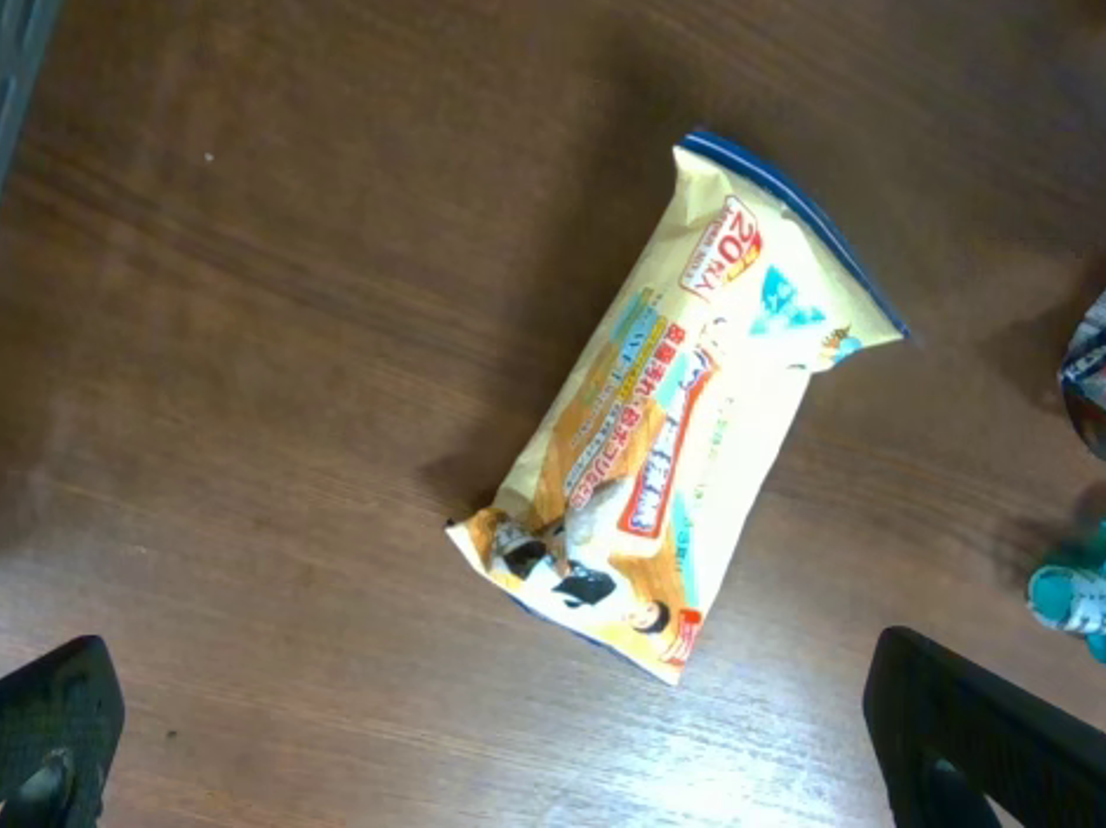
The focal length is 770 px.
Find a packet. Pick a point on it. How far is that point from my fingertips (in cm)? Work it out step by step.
Where the fingertips would meet: at (491, 675), depth: about 9.5 cm
Packet: at (608, 525), depth: about 29.5 cm
Forward = object depth - fingertip depth = 29.5 - 9.5 = 20.0 cm
Right of the fingertips: about 4.3 cm
Down from the fingertips: about 1.3 cm
Distance = sqrt(forward^2 + right^2 + down^2) = sqrt(20.0^2 + 4.3^2 + 1.3^2) = 20.5 cm
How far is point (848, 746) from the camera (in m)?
0.399
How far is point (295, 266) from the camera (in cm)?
31.6
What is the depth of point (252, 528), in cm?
33.0
